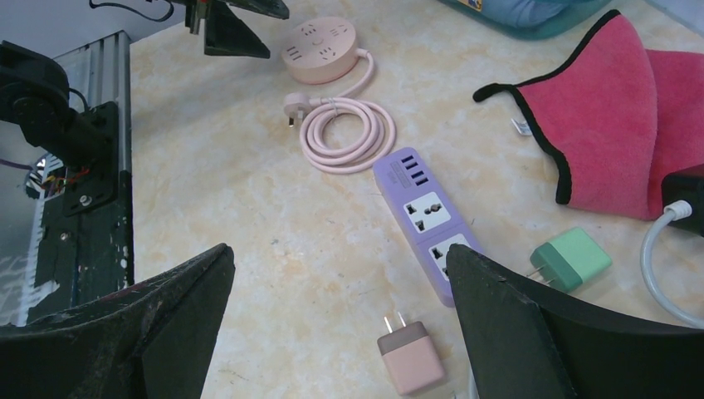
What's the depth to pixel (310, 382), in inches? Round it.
12
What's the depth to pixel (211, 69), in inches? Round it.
22
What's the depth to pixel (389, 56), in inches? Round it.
19
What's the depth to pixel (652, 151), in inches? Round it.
12
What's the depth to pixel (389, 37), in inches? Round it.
20
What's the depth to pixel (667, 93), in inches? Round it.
14
